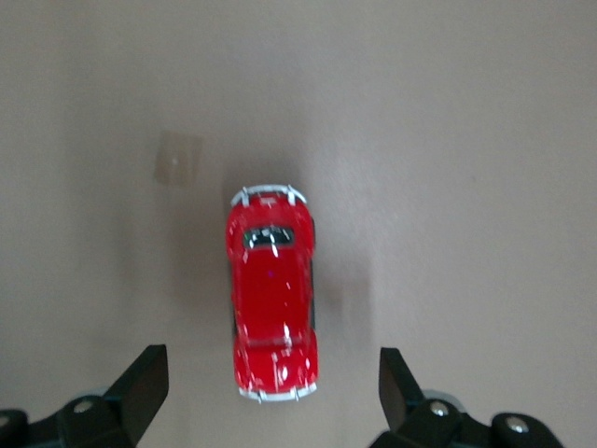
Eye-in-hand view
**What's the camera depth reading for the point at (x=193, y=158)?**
19.6 centimeters.

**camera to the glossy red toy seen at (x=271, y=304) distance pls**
17.3 centimeters.

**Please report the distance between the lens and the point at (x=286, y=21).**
19.3 centimeters.

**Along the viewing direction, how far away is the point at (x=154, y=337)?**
20.3 centimeters.

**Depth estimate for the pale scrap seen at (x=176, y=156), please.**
19.5 centimeters.

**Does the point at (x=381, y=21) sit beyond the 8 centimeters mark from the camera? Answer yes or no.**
Yes.

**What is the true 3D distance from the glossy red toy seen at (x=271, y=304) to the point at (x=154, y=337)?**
7.9 centimeters.

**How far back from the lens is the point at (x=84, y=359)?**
20.2 centimeters.

